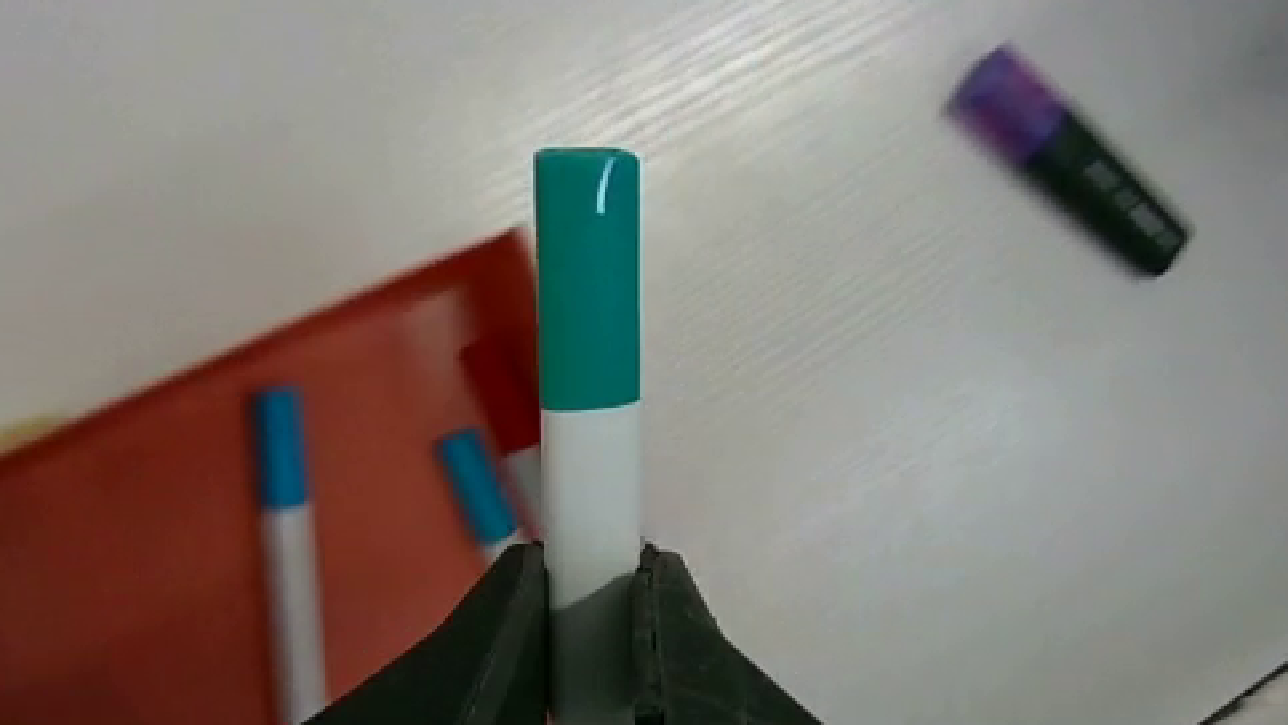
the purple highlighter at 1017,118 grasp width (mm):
26
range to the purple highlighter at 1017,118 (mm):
361
